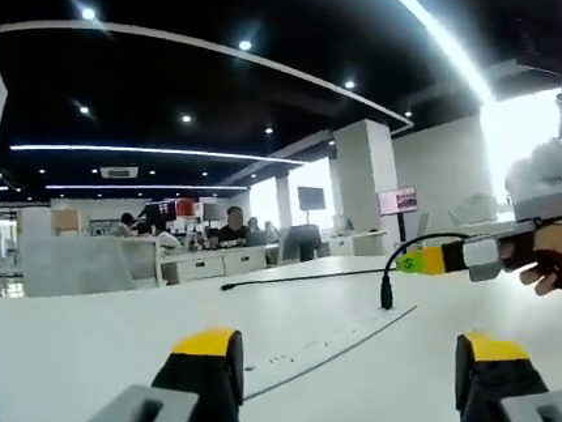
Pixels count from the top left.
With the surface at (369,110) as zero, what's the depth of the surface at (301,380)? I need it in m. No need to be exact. -4.0 meters
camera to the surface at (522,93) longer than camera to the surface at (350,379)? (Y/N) Y
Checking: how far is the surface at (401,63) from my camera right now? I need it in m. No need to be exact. 2.9 meters
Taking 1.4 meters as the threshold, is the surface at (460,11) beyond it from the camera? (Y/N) Y
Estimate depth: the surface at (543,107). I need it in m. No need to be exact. 2.6 meters
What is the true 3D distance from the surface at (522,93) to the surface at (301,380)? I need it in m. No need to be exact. 5.0 meters
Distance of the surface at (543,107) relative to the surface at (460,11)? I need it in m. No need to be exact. 2.5 meters
